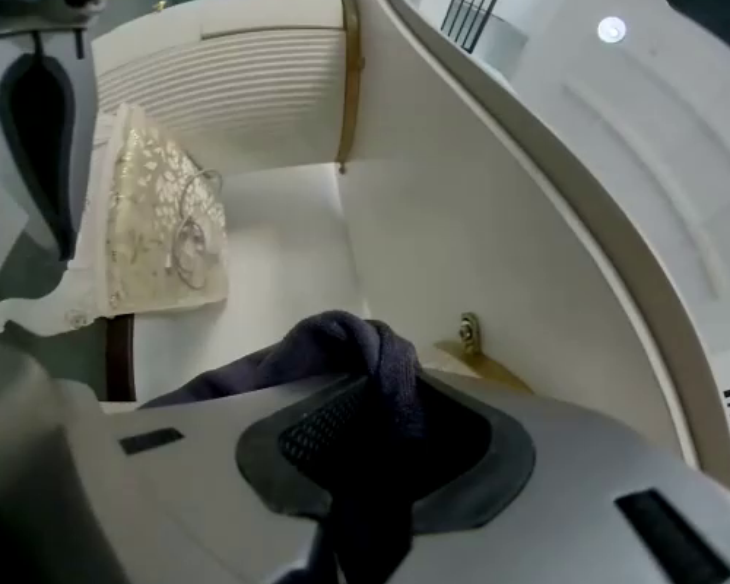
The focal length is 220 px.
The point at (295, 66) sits twenty-two centimetres from the camera.
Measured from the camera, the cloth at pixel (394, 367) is ten centimetres away.
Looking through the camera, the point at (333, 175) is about sixty-seven centimetres away.
